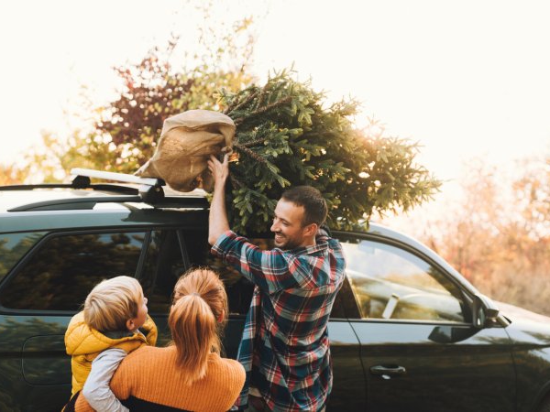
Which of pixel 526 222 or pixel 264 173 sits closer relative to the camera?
pixel 264 173

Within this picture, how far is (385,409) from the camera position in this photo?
3.34 m

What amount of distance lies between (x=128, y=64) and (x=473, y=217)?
21.4ft

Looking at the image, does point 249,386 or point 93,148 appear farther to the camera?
point 93,148

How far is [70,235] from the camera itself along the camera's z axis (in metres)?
2.79

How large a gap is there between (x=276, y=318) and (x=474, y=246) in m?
8.40

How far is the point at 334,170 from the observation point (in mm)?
2937

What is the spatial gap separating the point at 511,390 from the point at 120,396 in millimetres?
2589

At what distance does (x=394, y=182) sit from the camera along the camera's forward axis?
314 cm

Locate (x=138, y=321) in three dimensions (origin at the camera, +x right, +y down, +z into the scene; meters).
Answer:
(-0.51, 0.44, 2.22)

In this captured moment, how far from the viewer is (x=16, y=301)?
264 centimetres

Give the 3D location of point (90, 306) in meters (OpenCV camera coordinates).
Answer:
(-0.67, 0.37, 2.15)

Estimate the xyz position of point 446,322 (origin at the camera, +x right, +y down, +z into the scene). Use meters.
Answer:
(1.08, 0.74, 3.67)

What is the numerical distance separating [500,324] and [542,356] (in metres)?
0.35

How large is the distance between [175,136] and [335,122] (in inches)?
31.5

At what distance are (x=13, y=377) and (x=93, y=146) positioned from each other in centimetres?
483

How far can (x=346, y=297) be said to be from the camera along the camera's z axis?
3428 mm

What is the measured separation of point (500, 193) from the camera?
10.4m

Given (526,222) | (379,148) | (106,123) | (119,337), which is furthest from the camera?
(526,222)

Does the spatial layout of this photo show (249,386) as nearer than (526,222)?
Yes

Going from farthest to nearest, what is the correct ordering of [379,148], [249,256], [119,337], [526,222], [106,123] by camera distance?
[526,222]
[106,123]
[379,148]
[249,256]
[119,337]

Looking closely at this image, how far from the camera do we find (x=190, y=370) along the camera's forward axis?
2.13m

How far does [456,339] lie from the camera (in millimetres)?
3581
